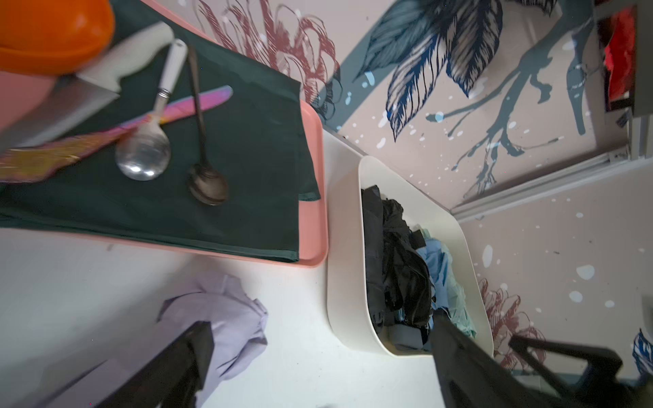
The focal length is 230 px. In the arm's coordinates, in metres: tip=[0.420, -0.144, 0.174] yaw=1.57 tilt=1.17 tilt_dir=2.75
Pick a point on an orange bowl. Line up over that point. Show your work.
Orange bowl: pixel (53, 34)
Going straight down, the gripper lands at: (225, 337)
Error right in the picture ~ -0.164 m
Error up in the picture ~ 0.180 m
Picture right, in the arm's axes = (cos(yaw), sin(yaw)) = (cos(1.57), sin(1.57)) = (0.001, 1.000)
Picture up, in the arm's axes = (-sin(yaw), cos(yaw)) = (-1.000, 0.001)
Move = error right * picture right + error up * picture up = -0.164 * (0.001, 1.000) + 0.180 * (-1.000, 0.001) = (-0.180, -0.164) m
New position = tip + move = (0.420, -0.144) + (-0.180, -0.164) = (0.240, -0.308) m
Length of the move = sqrt((-0.180)**2 + (-0.164)**2) = 0.244 m
Already lined up (within 0.02 m)? 0.244 >= 0.02, so no
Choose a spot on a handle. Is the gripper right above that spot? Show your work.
Handle: pixel (132, 54)
Going straight down, the gripper lands at: (225, 337)
Error right in the picture ~ -0.130 m
Error up in the picture ~ 0.226 m
Picture right, in the arm's axes = (cos(yaw), sin(yaw)) = (cos(1.57), sin(1.57)) = (0.001, 1.000)
Picture up, in the arm's axes = (-sin(yaw), cos(yaw)) = (-1.000, 0.001)
Move = error right * picture right + error up * picture up = -0.130 * (0.001, 1.000) + 0.226 * (-1.000, 0.001) = (-0.226, -0.130) m
New position = tip + move = (0.420, -0.144) + (-0.226, -0.130) = (0.194, -0.274) m
Length of the move = sqrt((-0.226)**2 + (-0.130)**2) = 0.261 m
Lined up (within 0.02 m)? 0.261 >= 0.02, so no
